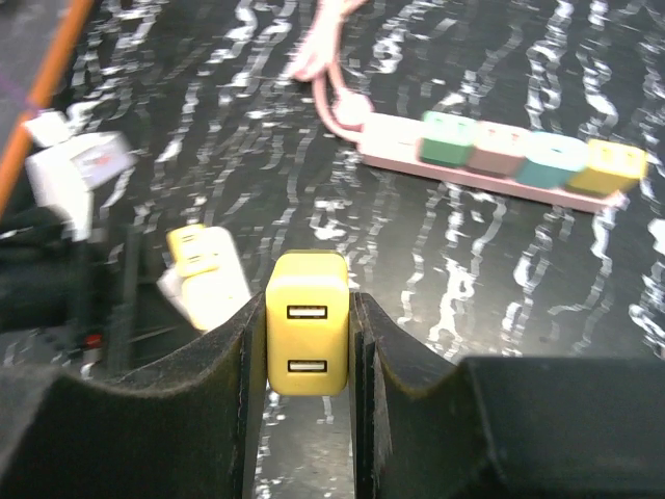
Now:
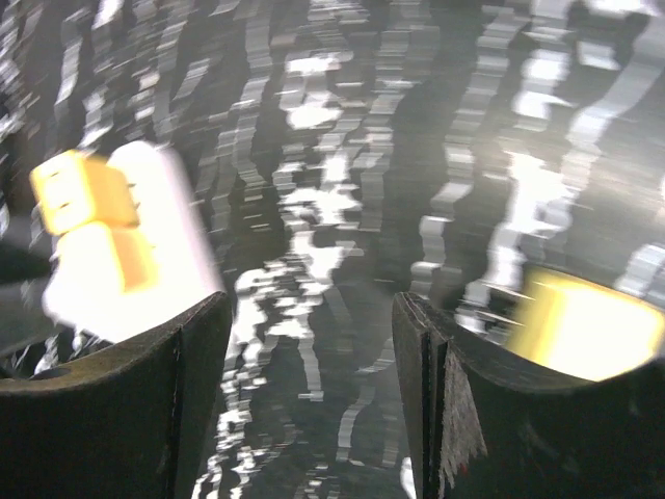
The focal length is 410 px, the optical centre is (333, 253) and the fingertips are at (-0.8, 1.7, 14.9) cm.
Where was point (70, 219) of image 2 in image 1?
[197, 268]
